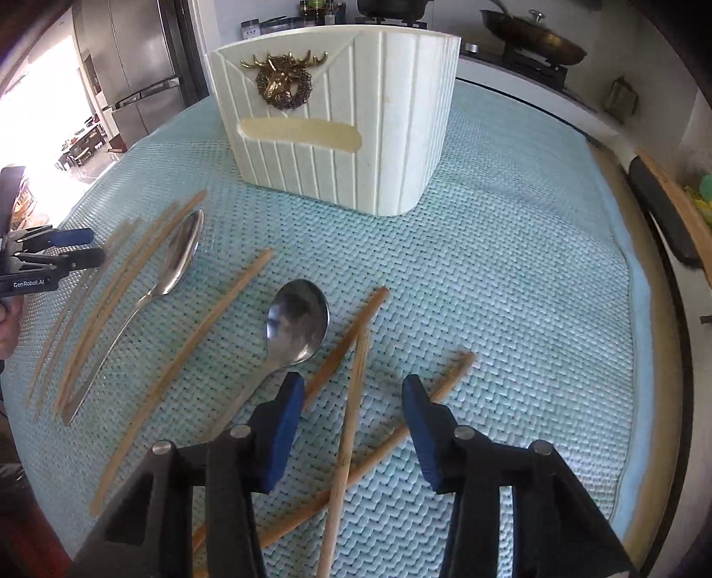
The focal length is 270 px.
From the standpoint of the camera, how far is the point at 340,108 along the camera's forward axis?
0.367 ft

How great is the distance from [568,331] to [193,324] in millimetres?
232

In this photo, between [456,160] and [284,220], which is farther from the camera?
[456,160]

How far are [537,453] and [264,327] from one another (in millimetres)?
135

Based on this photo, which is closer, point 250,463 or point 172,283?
point 250,463

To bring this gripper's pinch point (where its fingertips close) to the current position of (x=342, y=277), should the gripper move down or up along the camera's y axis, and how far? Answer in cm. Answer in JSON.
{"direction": "up", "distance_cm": 5.4}

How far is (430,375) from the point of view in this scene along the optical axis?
127 mm

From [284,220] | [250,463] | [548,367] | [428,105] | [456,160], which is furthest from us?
[456,160]

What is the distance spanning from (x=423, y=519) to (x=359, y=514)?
29 mm

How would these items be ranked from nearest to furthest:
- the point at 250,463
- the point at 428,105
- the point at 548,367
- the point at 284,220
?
the point at 250,463, the point at 428,105, the point at 548,367, the point at 284,220

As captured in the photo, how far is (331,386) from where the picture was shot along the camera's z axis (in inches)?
4.91

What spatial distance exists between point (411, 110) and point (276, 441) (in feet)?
0.485

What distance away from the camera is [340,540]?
0.089 metres

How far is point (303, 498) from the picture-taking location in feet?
0.328

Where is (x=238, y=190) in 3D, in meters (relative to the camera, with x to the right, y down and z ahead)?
(-0.094, -0.097, 0.199)

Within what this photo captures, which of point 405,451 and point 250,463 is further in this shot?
point 405,451

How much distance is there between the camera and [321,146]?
139 millimetres

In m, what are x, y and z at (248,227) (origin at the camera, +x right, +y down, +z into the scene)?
(-0.072, -0.056, 0.176)

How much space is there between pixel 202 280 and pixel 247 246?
0.122ft

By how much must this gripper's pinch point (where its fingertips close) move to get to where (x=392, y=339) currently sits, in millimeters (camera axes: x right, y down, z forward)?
(19, -20, 7)

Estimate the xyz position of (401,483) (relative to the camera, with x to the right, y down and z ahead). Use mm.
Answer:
(22, 78, 102)

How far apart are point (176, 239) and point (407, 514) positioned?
0.639 ft

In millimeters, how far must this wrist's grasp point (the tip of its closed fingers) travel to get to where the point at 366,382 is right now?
7

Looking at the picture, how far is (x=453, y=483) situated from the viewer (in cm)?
6.2

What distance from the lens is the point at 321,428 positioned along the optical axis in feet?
0.380

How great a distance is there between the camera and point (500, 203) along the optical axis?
18.7 cm

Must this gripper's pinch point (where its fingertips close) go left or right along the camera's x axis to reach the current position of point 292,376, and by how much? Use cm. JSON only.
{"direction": "left", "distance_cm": 2.6}
